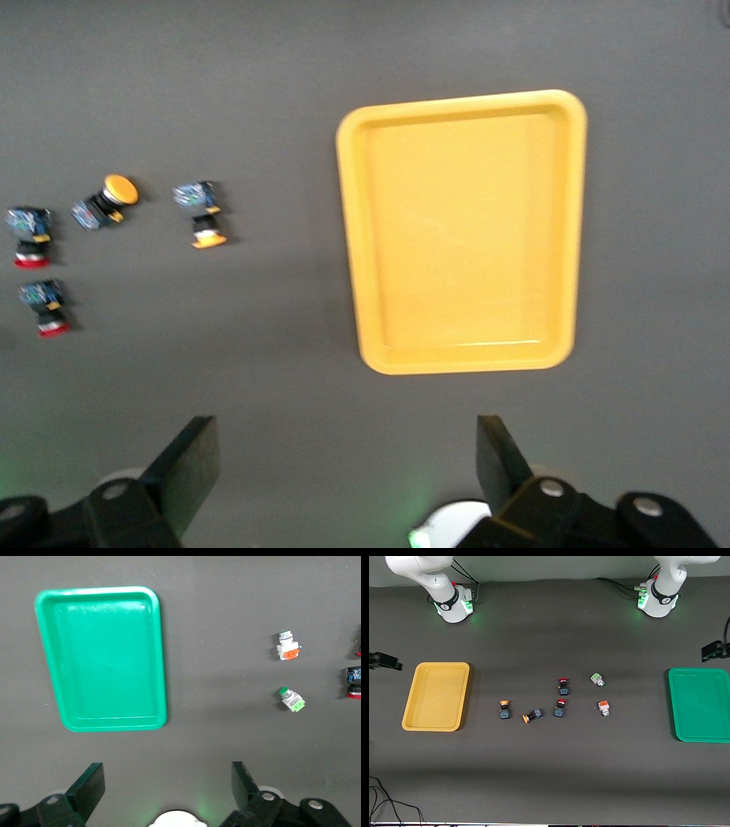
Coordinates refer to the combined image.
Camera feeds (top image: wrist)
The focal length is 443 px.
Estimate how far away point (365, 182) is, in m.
0.524
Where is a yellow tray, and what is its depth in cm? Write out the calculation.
Pixel: (464, 227)
Opposite edges: (458, 98), (477, 371)
Span in the image = sqrt((477 - 458)^2 + (371 - 98)^2) = 274 px
Physical span: about 33.3 cm
Distance from the camera = focal length * physical span / span in the image = 443 * 33.3 / 274 = 53.8 cm
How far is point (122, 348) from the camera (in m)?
0.644
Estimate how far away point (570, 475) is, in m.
0.649
